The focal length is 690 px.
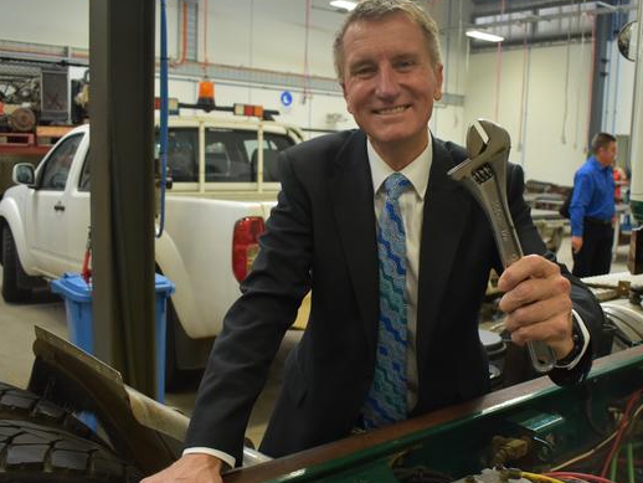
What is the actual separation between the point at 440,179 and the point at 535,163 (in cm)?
1607

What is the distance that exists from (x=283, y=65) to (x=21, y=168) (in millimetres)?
9924

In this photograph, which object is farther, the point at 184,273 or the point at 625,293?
the point at 184,273

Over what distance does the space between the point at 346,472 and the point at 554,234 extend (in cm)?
723

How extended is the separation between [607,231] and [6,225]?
20.3 ft

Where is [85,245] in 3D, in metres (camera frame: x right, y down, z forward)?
(-1.76, 0.03, 5.12)

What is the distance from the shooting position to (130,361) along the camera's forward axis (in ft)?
9.36

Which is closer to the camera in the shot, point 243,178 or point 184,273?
point 184,273

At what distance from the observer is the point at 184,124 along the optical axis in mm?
5059

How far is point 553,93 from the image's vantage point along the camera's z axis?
16.3 meters

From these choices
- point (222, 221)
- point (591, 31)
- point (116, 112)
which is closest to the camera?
point (116, 112)

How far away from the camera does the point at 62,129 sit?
9.84 meters

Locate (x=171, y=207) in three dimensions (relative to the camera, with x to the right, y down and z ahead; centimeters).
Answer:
(-94, -21, 433)

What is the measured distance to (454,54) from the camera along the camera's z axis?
59.6 feet

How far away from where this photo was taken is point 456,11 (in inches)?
695

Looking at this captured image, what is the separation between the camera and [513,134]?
55.8 feet

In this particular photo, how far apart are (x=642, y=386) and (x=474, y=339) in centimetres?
61

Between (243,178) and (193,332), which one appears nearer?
(193,332)

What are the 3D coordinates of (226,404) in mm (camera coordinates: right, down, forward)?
(-191, 327, 1368)

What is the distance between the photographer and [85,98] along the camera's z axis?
10.1 m

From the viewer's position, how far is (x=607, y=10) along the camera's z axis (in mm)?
13513

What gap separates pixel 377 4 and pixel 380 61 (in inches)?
5.1

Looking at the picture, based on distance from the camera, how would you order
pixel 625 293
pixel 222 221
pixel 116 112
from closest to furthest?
pixel 116 112, pixel 625 293, pixel 222 221
